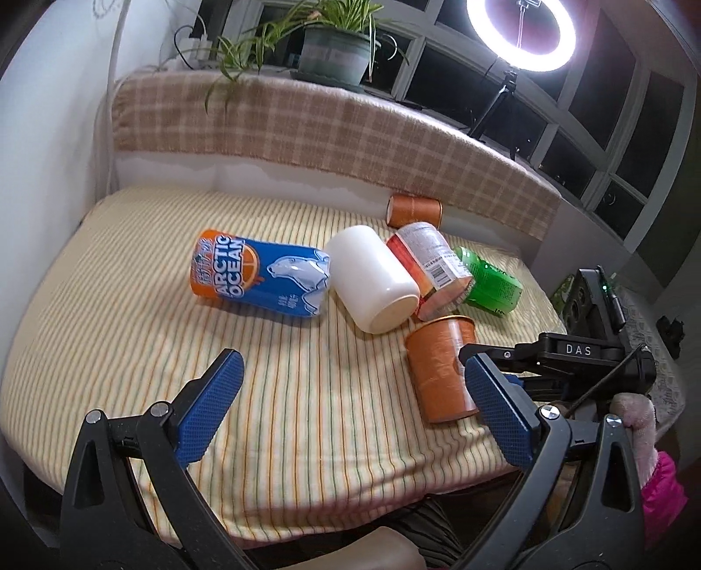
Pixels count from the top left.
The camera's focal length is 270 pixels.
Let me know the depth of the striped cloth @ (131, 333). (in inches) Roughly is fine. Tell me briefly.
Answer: The depth at the striped cloth @ (131, 333) is 7 inches.
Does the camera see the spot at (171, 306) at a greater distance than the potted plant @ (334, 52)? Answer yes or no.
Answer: No
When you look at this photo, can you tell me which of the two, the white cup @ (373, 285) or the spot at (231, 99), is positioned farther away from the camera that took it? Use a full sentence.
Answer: Of the white cup @ (373, 285) and the spot at (231, 99), the camera is farther from the spot at (231, 99).
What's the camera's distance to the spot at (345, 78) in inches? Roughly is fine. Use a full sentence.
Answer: Looking through the camera, the spot at (345, 78) is about 15 inches away.
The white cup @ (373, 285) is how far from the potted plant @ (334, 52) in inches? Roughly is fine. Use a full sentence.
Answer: The straight-line distance between the potted plant @ (334, 52) and the white cup @ (373, 285) is 16 inches.
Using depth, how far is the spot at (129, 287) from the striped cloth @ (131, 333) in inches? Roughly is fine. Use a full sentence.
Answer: The striped cloth @ (131, 333) lies at a distance from the spot at (129, 287) of about 2 inches.
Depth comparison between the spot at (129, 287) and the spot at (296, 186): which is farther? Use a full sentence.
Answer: Of the spot at (129, 287) and the spot at (296, 186), the one with the larger depth is the spot at (296, 186).
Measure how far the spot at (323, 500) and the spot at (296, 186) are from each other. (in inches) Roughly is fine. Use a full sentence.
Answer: The direct distance between the spot at (323, 500) and the spot at (296, 186) works out to 17 inches.
